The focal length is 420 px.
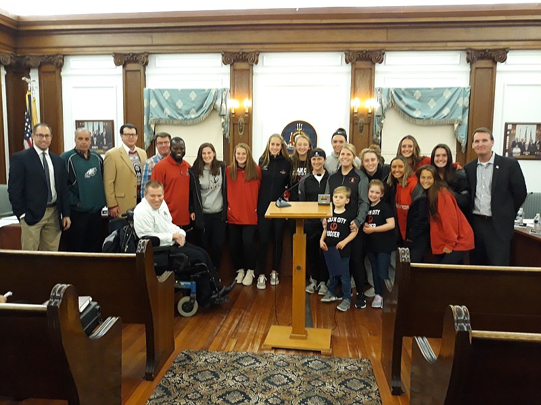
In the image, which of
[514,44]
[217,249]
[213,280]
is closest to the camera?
[213,280]

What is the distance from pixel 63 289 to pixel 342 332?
253 cm

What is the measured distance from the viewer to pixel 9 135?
8.43m

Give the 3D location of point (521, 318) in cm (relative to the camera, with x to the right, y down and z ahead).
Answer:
(142, 66, 235)

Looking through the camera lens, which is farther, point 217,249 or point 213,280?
point 217,249

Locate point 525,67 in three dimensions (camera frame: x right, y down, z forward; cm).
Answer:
(460, -243, 749)

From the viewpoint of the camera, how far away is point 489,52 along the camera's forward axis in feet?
24.3

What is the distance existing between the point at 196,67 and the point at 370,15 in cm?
335

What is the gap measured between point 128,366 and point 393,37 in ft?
23.0

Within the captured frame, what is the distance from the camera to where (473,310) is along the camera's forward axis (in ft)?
7.86

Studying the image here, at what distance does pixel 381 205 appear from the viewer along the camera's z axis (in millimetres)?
4039

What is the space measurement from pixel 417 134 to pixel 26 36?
7.80 meters

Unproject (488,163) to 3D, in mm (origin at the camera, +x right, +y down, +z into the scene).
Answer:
(2005, -361, 3820)

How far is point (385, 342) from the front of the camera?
2807 mm

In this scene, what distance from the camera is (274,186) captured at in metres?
4.66

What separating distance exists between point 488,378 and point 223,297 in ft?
9.68

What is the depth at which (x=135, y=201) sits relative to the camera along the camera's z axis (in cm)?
486

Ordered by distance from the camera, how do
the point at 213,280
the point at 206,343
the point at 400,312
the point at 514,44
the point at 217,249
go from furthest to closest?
the point at 514,44 > the point at 217,249 > the point at 213,280 > the point at 206,343 > the point at 400,312

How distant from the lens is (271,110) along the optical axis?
7.95 metres

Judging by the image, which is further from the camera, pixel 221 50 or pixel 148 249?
pixel 221 50

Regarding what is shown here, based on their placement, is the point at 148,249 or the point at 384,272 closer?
the point at 148,249

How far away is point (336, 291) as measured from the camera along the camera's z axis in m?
4.50

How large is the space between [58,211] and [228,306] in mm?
2037
